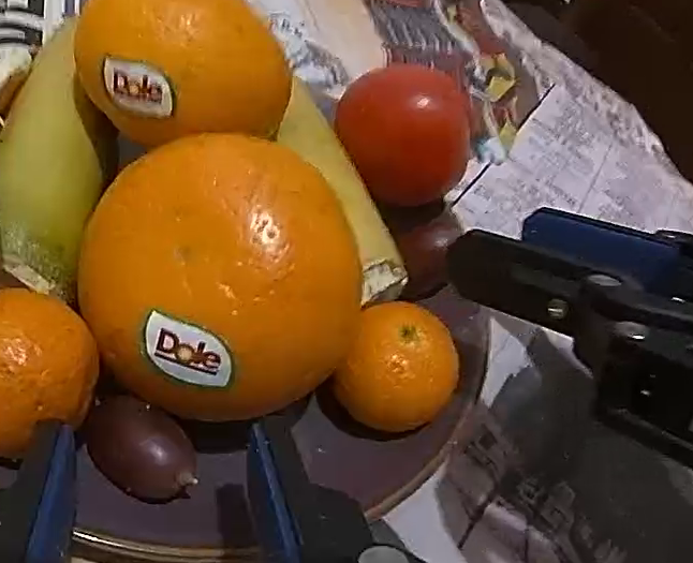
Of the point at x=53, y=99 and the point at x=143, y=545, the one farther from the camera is the point at x=53, y=99.
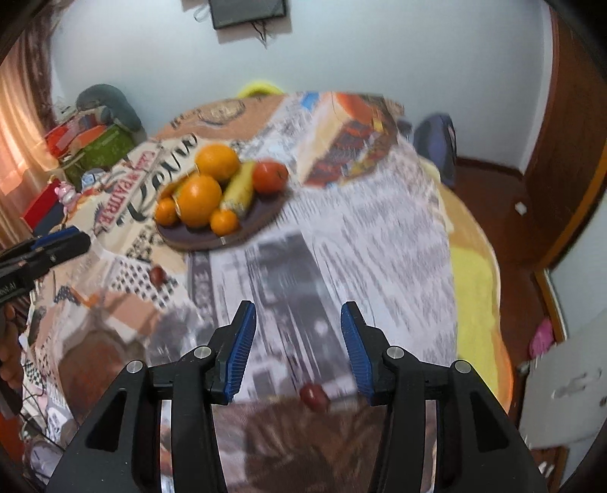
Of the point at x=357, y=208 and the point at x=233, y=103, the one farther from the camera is the point at x=233, y=103.
